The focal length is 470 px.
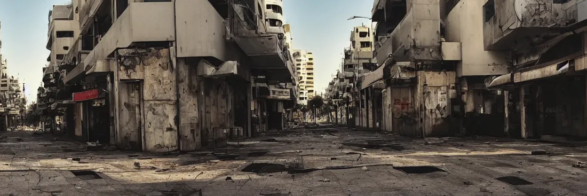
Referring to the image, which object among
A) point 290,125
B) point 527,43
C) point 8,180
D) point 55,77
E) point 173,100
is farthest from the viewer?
point 290,125

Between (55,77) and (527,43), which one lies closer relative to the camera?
(527,43)

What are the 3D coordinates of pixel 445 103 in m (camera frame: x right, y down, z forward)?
(8.83, 0.36, 28.30)

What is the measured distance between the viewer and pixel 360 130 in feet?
151

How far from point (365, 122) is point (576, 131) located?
31569 millimetres

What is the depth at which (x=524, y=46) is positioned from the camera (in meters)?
24.3

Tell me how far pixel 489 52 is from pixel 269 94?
21.0m

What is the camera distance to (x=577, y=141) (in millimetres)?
19381

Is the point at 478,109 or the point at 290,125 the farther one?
the point at 290,125

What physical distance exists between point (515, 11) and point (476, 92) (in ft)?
27.9

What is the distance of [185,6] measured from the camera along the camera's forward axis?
58.8 feet

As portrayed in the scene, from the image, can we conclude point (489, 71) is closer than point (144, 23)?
No

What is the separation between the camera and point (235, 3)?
25.3 m

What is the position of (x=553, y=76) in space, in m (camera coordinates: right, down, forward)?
(10.36, -0.84, 19.79)

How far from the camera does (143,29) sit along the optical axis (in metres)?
17.7

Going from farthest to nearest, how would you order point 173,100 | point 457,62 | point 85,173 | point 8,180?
1. point 457,62
2. point 173,100
3. point 85,173
4. point 8,180

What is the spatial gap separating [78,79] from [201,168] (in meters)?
21.3

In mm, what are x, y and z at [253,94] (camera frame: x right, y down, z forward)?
(-3157, -288, 36577)

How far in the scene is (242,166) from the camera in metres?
11.6

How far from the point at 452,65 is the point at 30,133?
49940 mm

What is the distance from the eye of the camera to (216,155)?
51.2 feet

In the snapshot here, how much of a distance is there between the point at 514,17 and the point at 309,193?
16.8 m

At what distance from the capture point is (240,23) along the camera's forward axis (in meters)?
23.6
